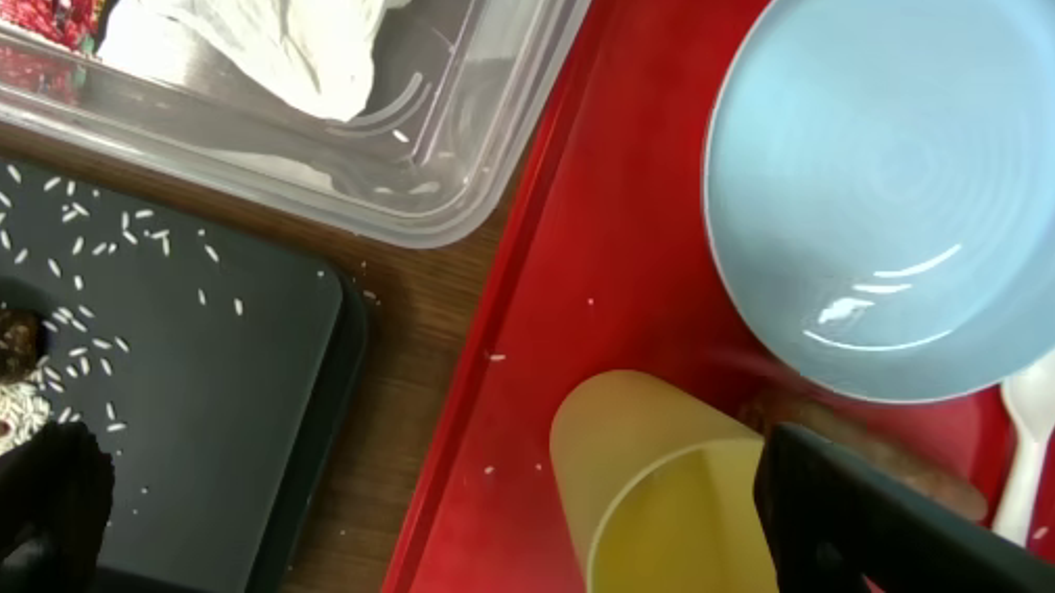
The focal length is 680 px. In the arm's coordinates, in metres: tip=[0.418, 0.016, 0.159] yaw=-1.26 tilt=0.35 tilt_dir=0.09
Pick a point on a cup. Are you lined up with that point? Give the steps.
Cup: at (652, 454)
Where the gripper would land: (398, 255)
Offset right in the picture: about 0.071 m
Offset up in the picture: about -0.044 m
Picture right, in the arm's axes = (cos(yaw), sin(yaw)) = (cos(-1.26), sin(-1.26)) = (0.306, -0.952)
Picture up, in the arm's axes = (-sin(yaw), cos(yaw)) = (0.952, 0.306)
Move = offset right * picture right + offset up * picture up = 0.071 * (0.306, -0.952) + (-0.044) * (0.952, 0.306) = (-0.020, -0.081) m
Target = tip + move = (0.418, 0.016) + (-0.020, -0.081) = (0.398, -0.065) m
Distance to move = sqrt((-0.020)^2 + (-0.081)^2) = 0.083 m
Lined up (within 0.02 m)? 0.083 >= 0.02, so no
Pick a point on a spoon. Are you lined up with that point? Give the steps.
Spoon: at (1039, 387)
Where the gripper would land: (398, 255)
Offset right in the picture: about 0.270 m
Offset up in the picture: about -0.055 m
Picture right, in the arm's axes = (cos(yaw), sin(yaw)) = (cos(-1.26), sin(-1.26)) = (0.306, -0.952)
Picture up, in the arm's axes = (-sin(yaw), cos(yaw)) = (0.952, 0.306)
Move = offset right * picture right + offset up * picture up = 0.270 * (0.306, -0.952) + (-0.055) * (0.952, 0.306) = (0.030, -0.274) m
Target = tip + move = (0.418, 0.016) + (0.030, -0.274) = (0.448, -0.258) m
Distance to move = sqrt(0.030^2 + (-0.274)^2) = 0.276 m
Lined up (within 0.02 m)? 0.276 >= 0.02, so no
